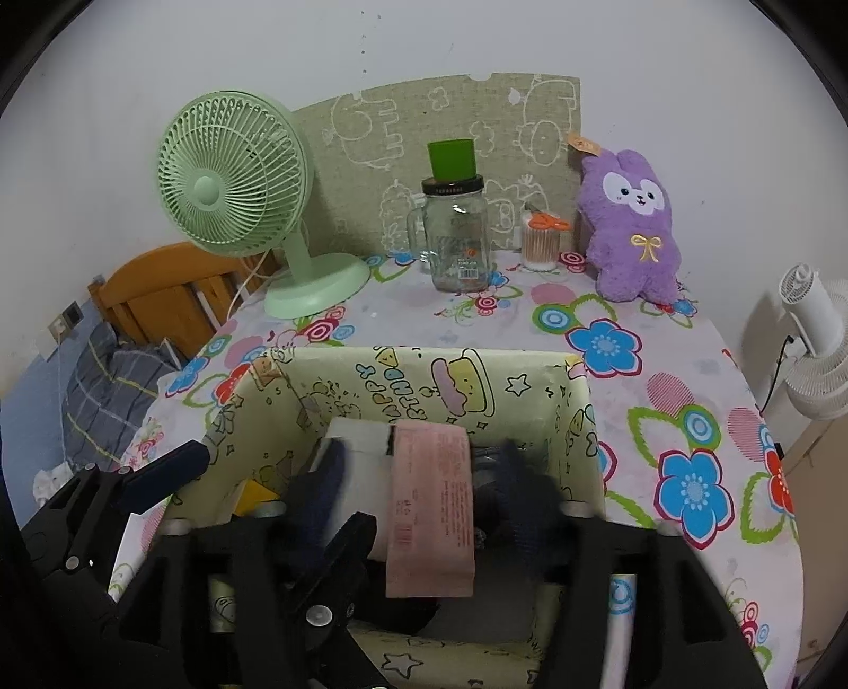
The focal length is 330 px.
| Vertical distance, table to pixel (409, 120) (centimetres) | 21.9 |
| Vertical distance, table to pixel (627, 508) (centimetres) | 0.0 |
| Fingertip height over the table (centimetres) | 9.7 |
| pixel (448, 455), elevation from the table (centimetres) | 5.9 |
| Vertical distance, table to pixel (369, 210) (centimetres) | 8.1 |
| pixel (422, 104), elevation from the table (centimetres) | 24.3 |
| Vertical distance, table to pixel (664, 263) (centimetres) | 5.5 |
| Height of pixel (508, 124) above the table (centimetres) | 20.1 |
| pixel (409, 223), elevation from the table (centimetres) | 5.1 |
